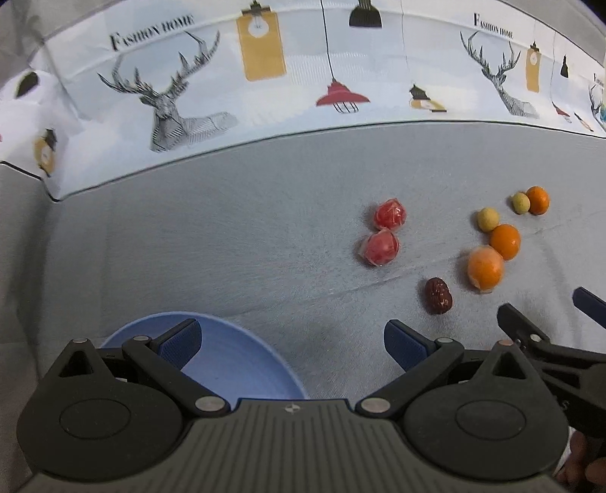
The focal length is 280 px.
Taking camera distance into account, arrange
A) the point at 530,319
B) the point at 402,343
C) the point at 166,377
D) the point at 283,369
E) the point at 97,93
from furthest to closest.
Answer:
the point at 97,93 → the point at 530,319 → the point at 283,369 → the point at 402,343 → the point at 166,377

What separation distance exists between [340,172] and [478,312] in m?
0.20

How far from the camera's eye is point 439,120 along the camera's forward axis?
33.6 centimetres

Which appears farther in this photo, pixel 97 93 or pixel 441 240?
pixel 97 93

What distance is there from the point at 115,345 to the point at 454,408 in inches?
8.90

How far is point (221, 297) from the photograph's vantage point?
227 millimetres

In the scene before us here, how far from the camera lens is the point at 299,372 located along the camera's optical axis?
19.7 cm

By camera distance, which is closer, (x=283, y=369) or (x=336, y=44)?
(x=283, y=369)

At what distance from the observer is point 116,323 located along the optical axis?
0.702ft

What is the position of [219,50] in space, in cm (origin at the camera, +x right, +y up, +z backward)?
(-10.9, 28.7, -31.3)

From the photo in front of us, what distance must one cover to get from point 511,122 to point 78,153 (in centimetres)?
70.9

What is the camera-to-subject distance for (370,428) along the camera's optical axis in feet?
0.17

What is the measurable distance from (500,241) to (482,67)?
0.41 m

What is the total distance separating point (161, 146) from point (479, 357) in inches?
15.15

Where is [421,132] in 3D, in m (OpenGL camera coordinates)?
(0.166, 0.160, -0.322)

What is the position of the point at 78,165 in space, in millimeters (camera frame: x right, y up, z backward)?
(-317, 128, -306)

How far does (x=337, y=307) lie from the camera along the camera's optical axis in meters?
0.22

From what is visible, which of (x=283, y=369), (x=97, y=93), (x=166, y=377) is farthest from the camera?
(x=97, y=93)

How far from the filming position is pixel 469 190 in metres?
0.28

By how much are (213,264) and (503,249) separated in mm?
276

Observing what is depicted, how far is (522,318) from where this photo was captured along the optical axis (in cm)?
13.2

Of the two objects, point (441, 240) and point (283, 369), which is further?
point (441, 240)

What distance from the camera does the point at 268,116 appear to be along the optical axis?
0.34 m
